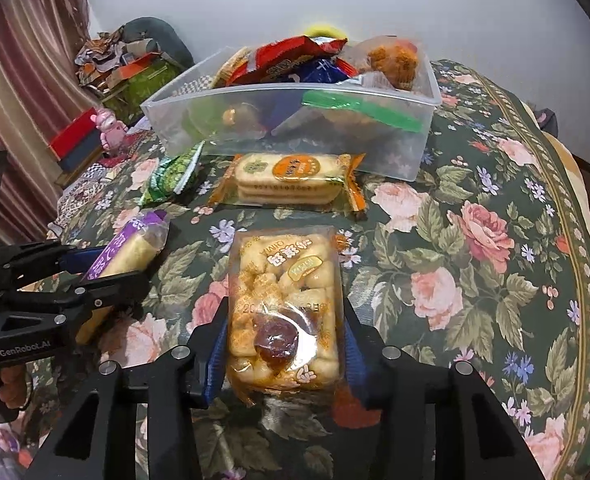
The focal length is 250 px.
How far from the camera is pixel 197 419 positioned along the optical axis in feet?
0.311

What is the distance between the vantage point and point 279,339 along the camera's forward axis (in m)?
0.091

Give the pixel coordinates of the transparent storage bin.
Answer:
(393,152)

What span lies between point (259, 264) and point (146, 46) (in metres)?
1.744

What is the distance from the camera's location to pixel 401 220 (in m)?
0.150

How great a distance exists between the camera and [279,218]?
0.163 meters

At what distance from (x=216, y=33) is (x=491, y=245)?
66.03 inches

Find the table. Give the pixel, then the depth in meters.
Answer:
(495, 226), 0.137 meters

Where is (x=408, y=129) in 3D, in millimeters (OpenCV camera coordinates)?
(72, -69, 137)

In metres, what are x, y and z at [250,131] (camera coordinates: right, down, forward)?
(-0.035, -0.086, 0.186)

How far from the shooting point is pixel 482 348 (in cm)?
9.8

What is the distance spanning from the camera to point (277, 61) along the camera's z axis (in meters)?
0.166

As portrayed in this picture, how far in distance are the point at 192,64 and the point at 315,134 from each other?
5.544 ft

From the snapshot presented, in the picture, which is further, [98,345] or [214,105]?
[214,105]

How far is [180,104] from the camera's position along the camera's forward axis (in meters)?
0.175

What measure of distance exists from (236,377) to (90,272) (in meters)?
0.127

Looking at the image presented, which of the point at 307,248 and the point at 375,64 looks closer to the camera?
the point at 307,248

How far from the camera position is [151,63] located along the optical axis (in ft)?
3.556

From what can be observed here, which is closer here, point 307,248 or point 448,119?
point 307,248
